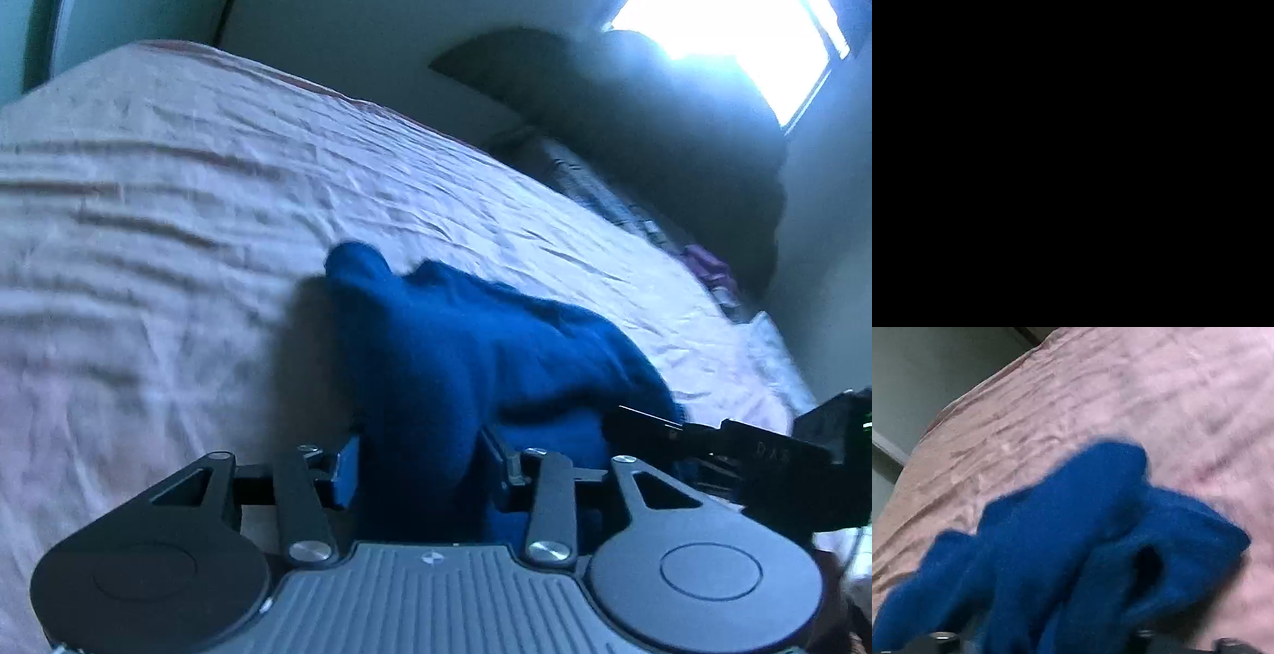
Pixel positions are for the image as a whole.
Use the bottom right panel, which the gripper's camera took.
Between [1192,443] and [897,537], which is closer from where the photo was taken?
[1192,443]

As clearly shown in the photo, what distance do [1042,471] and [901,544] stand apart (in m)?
0.25

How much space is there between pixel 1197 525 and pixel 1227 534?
0.042 feet

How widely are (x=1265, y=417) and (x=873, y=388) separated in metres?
1.07

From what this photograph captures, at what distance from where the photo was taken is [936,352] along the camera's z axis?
1187mm

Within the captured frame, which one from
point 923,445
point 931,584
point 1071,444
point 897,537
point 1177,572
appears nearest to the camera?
point 1177,572

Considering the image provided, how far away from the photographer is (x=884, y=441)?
0.95 meters

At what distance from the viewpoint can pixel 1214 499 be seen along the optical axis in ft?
0.59

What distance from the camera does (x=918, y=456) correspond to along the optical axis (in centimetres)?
68.4

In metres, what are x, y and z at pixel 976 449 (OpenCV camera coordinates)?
(-0.116, -0.050, 0.462)

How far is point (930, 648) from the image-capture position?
0.272 ft

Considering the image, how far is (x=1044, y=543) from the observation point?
0.482ft

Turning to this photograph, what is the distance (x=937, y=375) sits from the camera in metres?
1.17

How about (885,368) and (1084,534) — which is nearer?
(1084,534)

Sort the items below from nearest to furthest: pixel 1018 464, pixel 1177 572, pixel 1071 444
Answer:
pixel 1177 572 → pixel 1071 444 → pixel 1018 464

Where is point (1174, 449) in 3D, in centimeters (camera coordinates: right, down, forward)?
(5.9, -2.4, 22.3)

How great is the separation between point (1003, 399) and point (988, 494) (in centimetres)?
20.4

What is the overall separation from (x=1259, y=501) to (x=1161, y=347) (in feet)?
0.64

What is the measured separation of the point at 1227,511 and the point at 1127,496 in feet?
0.17

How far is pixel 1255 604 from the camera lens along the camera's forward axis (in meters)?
0.13

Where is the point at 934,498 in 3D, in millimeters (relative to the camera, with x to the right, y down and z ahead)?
(-173, 9, 470)

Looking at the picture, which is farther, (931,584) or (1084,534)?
(931,584)

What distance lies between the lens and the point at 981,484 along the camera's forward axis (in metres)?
0.38
